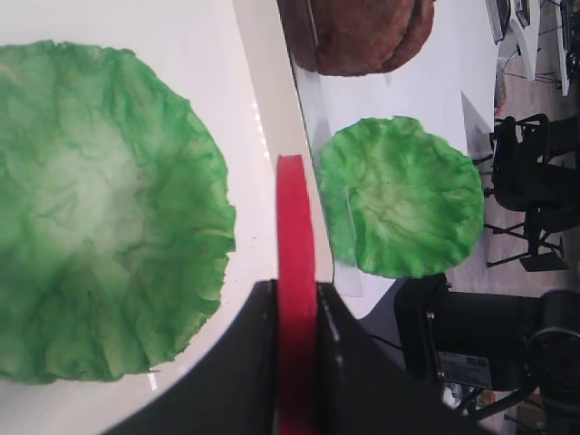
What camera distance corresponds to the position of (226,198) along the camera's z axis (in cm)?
20.6

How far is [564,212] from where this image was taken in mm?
2397

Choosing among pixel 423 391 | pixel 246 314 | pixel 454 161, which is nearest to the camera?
pixel 423 391

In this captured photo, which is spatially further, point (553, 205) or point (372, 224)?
point (553, 205)

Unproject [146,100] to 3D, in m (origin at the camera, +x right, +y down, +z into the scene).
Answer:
(-0.057, -0.039, 0.177)

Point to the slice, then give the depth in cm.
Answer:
(294, 290), 9.5 cm

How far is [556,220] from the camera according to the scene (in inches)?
95.87

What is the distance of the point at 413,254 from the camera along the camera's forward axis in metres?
0.308

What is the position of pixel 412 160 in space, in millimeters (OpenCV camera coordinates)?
(78, -24, 286)

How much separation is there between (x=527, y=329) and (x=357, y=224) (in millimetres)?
213

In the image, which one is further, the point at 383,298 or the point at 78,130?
the point at 383,298

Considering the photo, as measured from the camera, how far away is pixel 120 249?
164 millimetres

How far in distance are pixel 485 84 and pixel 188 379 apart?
97.9 cm

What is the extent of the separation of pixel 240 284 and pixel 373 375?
0.581 ft

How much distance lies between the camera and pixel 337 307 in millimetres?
99

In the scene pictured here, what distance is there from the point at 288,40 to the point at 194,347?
0.174 m

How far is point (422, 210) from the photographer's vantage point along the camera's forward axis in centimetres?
29.5

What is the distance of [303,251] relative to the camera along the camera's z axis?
0.097 m
